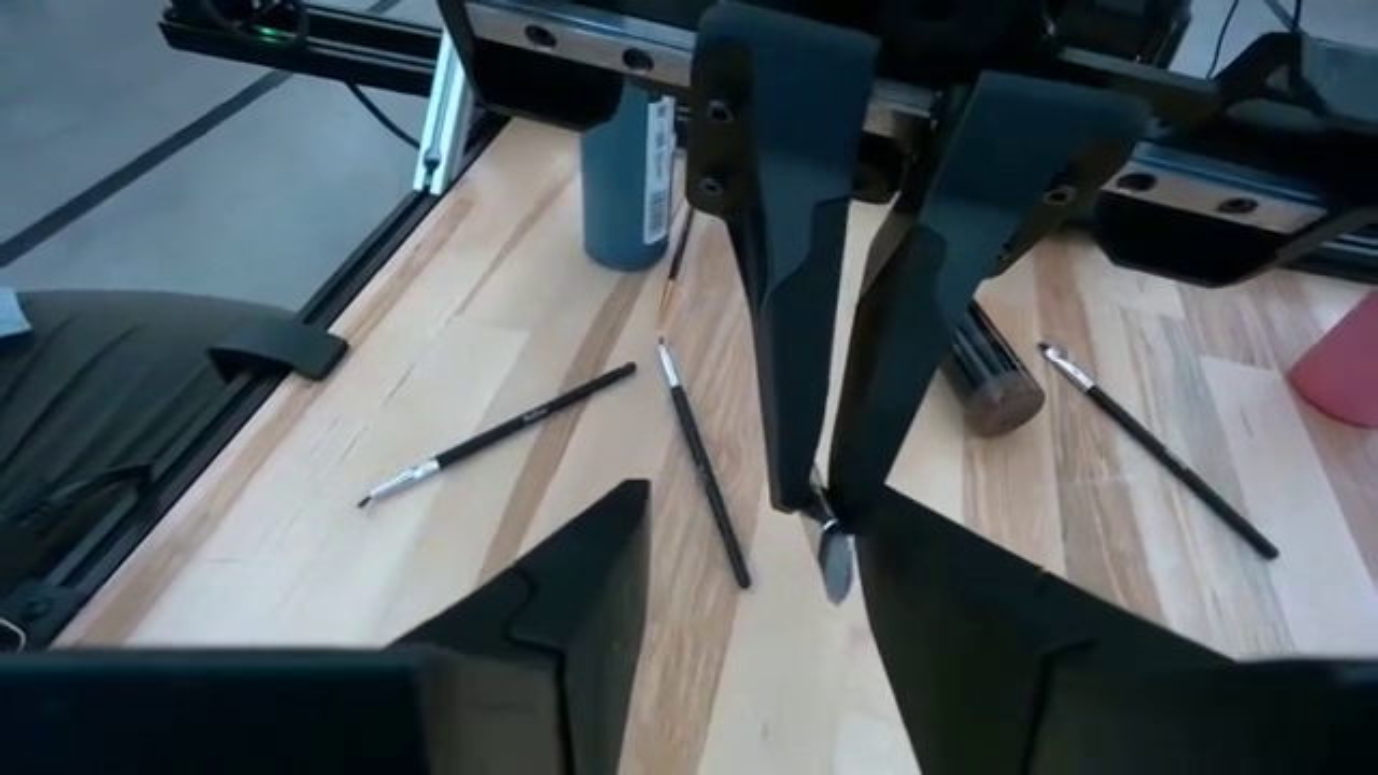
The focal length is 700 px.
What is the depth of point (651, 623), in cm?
26.7
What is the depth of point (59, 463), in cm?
29.5
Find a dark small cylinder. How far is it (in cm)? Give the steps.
Location: (993, 384)
Edges: (955, 392), (1012, 353)
Apparent span = √((1012 - 955)² + (392 - 353)²) = 69 px
Actual span ≈ 3.2 cm
Depth = focal length · actual span / apparent span = 700 · 3.2 / 69 = 32.5 cm
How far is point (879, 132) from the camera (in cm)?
14.3
